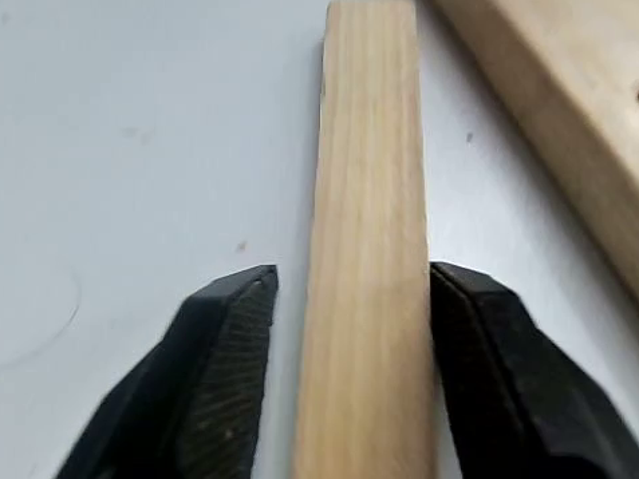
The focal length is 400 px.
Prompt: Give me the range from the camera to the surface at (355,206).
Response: 9.8 centimetres.

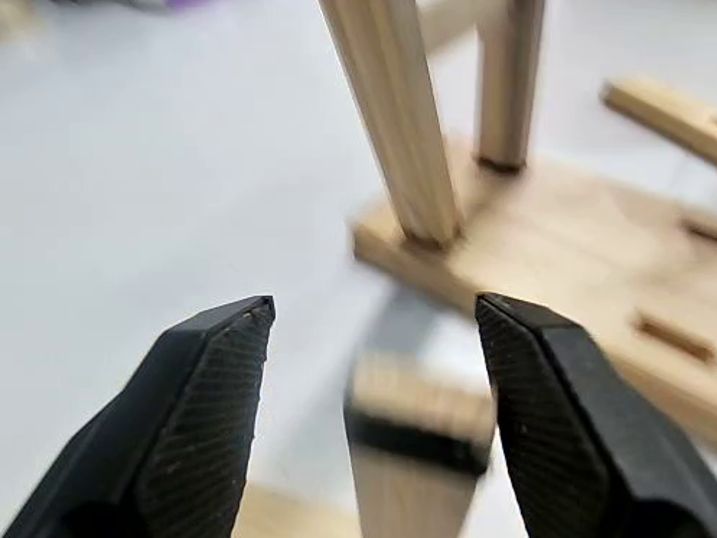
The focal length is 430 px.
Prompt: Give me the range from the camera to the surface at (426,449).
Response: 7.2 centimetres.

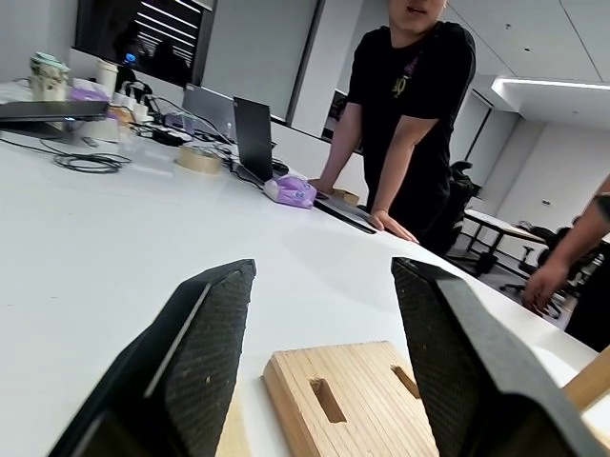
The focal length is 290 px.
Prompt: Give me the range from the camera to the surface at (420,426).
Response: 21.1 centimetres.

